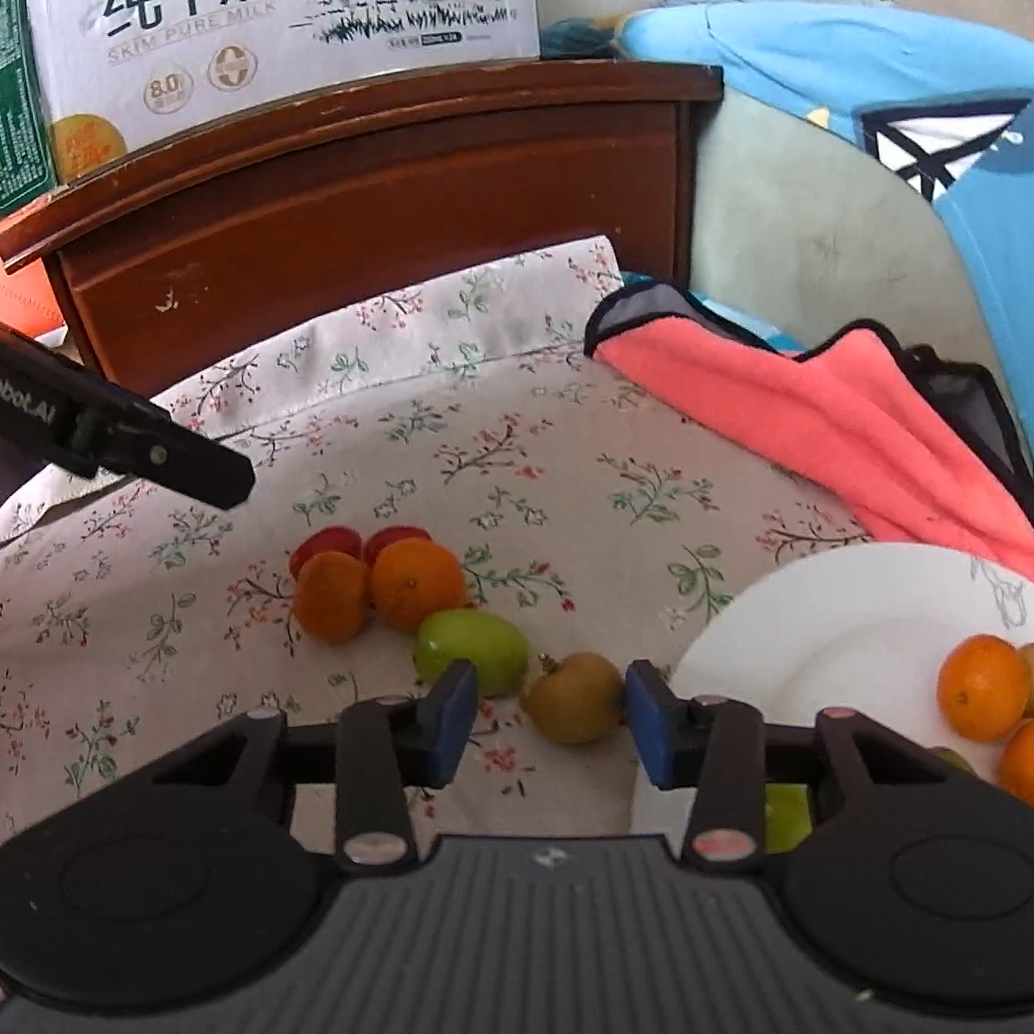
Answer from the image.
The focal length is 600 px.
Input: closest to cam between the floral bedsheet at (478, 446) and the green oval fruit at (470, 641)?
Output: The green oval fruit.
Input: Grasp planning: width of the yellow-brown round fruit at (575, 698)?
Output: 29 millimeters.
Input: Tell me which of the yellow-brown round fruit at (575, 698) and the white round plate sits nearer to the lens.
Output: The yellow-brown round fruit.
